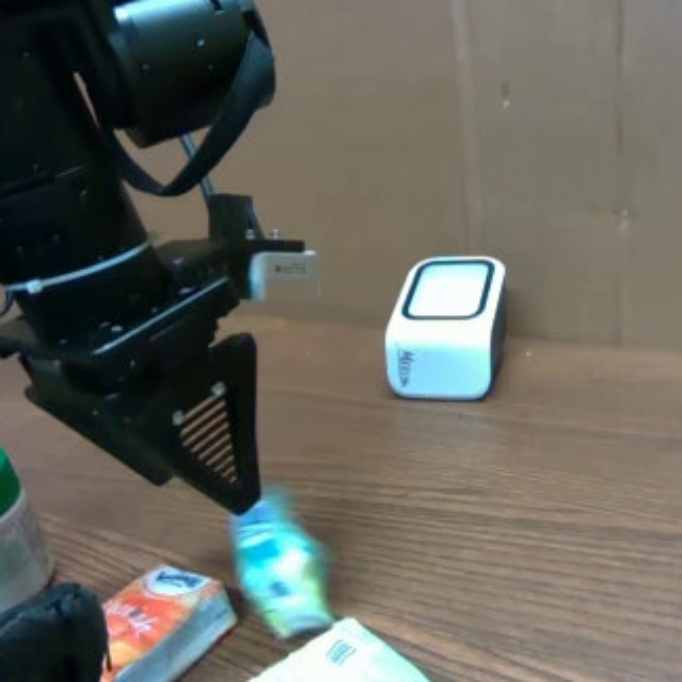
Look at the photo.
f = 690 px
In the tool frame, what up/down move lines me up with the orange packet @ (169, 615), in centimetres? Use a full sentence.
The up/down offset of the orange packet @ (169, 615) from the tool axis, in the end effector's frame, is 17.5 centimetres down.
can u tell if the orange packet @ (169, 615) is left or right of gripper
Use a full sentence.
Relative to the end effector, the orange packet @ (169, 615) falls on the left.
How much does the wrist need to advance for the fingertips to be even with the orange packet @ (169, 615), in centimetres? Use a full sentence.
Depth-wise, along the approach, the orange packet @ (169, 615) lies in front of the fingers by 17.9 centimetres.
